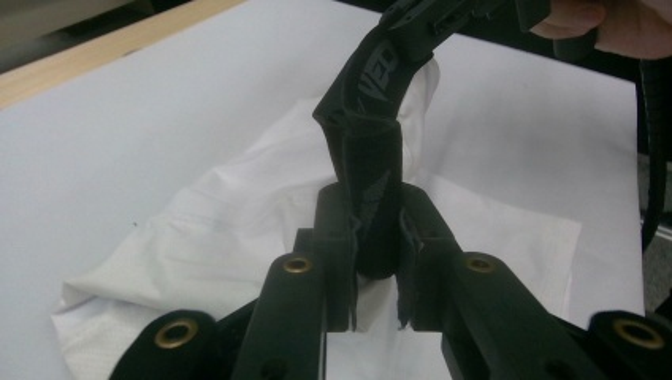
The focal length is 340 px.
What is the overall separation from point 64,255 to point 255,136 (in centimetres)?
15.4

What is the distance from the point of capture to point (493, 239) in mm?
235

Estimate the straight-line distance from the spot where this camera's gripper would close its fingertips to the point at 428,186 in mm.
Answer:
166

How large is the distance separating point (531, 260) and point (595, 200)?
0.094 m

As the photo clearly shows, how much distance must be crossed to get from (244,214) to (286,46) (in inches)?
9.78

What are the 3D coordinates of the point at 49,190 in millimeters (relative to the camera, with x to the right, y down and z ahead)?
(-199, 1, 237)

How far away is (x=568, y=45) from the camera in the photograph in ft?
0.694

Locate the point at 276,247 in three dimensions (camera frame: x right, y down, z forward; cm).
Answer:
(-3.7, 3.8, 22.0)

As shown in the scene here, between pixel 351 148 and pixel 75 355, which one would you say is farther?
pixel 75 355

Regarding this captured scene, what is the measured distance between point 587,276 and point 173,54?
1.387ft

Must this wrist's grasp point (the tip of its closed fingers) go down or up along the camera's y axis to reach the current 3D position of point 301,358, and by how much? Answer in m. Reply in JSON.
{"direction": "down", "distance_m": 0.017}

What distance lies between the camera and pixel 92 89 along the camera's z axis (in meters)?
0.320

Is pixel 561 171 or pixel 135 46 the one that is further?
pixel 135 46

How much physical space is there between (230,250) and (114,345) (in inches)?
2.96

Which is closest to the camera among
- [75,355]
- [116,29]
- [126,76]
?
[75,355]

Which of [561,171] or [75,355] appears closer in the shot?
[75,355]

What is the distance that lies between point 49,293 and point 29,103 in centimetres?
20.5

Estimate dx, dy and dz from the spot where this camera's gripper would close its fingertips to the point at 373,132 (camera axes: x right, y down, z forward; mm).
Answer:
(-1, -21, -27)

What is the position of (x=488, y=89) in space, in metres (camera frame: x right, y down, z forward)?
(0.166, -0.108, 0.368)

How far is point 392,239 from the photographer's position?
8.7 centimetres

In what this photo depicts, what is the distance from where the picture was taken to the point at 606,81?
1.310 ft

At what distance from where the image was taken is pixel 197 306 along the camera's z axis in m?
0.191

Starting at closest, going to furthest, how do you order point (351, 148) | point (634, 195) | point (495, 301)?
1. point (495, 301)
2. point (351, 148)
3. point (634, 195)

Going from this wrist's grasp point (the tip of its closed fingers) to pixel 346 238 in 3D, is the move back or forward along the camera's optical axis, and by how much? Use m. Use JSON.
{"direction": "back", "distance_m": 0.037}

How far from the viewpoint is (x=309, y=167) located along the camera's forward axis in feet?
0.887

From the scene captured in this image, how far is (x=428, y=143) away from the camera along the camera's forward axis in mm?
300

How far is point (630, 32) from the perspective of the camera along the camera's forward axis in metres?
0.194
